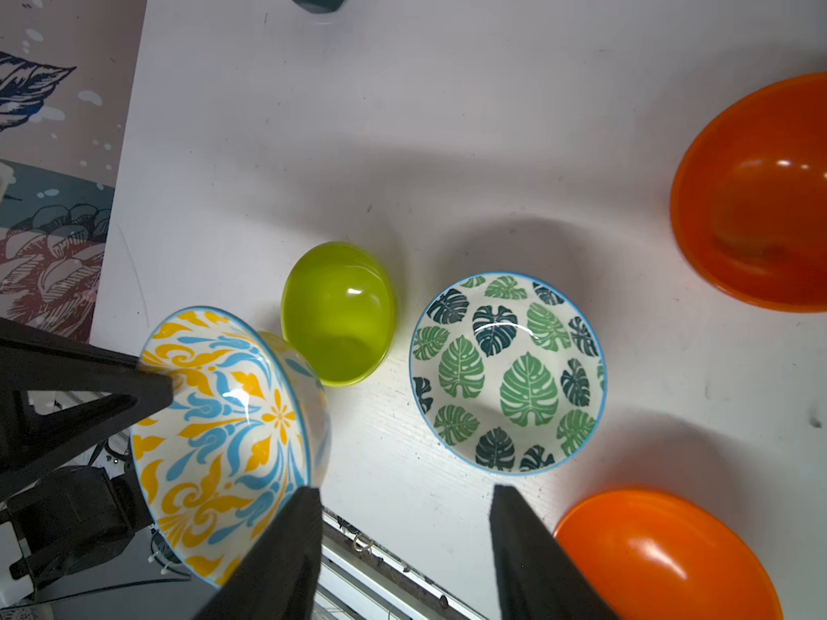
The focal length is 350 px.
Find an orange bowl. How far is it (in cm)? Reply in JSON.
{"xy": [786, 192], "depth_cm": 21.1}
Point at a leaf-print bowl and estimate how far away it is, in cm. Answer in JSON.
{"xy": [507, 370], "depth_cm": 25.7}
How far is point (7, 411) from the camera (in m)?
0.139
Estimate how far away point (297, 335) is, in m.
0.303
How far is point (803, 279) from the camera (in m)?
0.200
